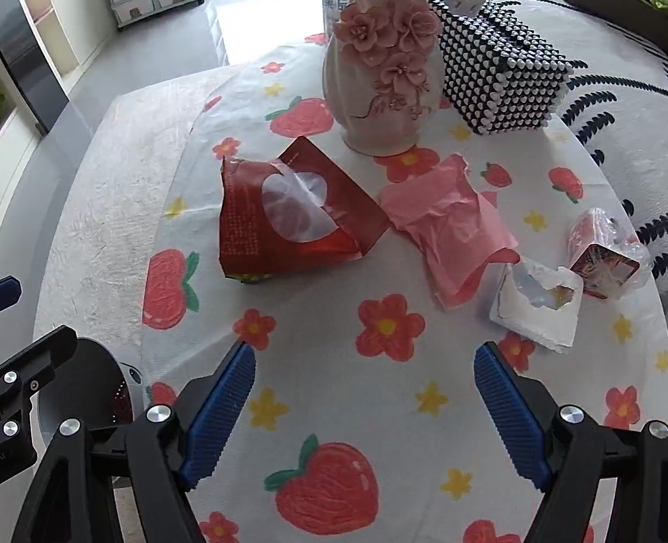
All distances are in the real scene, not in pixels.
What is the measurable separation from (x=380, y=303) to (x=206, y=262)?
0.160 metres

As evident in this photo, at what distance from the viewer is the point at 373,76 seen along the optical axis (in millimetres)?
234

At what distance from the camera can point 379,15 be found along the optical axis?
19.2cm

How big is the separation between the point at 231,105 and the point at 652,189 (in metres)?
0.585

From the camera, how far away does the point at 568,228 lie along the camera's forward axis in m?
0.290

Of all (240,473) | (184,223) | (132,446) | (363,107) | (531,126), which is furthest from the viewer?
(531,126)

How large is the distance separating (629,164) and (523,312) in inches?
13.13

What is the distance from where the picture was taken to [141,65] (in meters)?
1.277

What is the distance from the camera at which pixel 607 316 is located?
247 millimetres

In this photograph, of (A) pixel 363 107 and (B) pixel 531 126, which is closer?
(A) pixel 363 107

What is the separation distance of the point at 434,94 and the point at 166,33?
2002mm

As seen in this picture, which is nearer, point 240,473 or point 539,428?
point 539,428

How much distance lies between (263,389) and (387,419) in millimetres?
97

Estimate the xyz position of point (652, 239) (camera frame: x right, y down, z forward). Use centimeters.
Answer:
(41.0, -3.7, 29.2)

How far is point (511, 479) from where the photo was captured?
201mm

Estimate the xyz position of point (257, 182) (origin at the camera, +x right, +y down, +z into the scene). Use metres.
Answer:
(-0.058, -0.065, 0.243)

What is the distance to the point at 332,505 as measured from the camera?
20.7 centimetres

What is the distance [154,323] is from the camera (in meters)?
0.275

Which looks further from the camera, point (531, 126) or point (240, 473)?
point (531, 126)

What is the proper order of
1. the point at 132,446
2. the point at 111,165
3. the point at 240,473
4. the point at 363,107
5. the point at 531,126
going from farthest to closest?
the point at 111,165, the point at 531,126, the point at 363,107, the point at 240,473, the point at 132,446

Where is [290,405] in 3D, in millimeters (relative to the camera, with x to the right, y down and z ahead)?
(-34, 101, 242)

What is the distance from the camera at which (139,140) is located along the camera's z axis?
0.971m

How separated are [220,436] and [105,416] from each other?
659 millimetres
